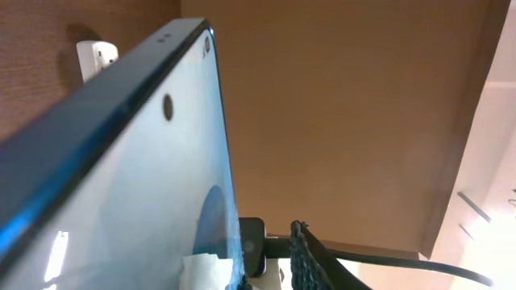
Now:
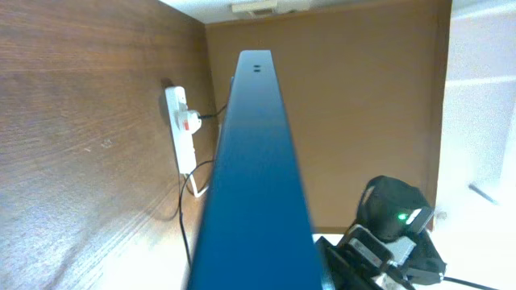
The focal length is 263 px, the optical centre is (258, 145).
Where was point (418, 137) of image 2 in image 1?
[434, 149]
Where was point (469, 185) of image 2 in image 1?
[458, 192]
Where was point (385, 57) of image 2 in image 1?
[413, 40]
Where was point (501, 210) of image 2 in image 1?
[485, 221]
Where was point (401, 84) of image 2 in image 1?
[427, 79]
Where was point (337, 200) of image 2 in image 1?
[322, 211]
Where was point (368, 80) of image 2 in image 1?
[384, 69]
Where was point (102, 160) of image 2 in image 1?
out of view
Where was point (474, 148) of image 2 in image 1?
[471, 156]
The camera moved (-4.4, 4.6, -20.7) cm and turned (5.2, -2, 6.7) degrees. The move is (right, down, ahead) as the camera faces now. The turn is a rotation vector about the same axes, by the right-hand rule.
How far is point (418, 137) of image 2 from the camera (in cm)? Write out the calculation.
In image 1: (434, 149)
Lens distortion: small
Corrected for the turn = (434, 149) rotated by (-5.2, 2, -6.7) degrees = (449, 152)
Disparity in x = 449 - 418 = 31 px
Pixels from centre = 449 - 258 = 191 px
Depth = (focal length * move right - pixels from centre * move ahead) / disparity = (263 * (-4.4) - 191 * (-20.7)) / 31 = (-1157.2 - (-3953.7)) / 31 = 2796.5 / 31 = 90.2 cm
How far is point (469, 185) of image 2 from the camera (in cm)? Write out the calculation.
In image 1: (458, 192)
Lens distortion: small
Corrected for the turn = (458, 192) rotated by (-5.2, 2, -6.7) degrees = (482, 193)
Disparity in x = 482 - 469 = 13 px
Pixels from centre = 482 - 258 = 224 px
Depth = (focal length * move right - pixels from centre * move ahead) / disparity = (263 * (-4.4) - 224 * (-20.7)) / 13 = (-1157.2 - (-4636.8)) / 13 = 3479.6 / 13 = 267.7 cm
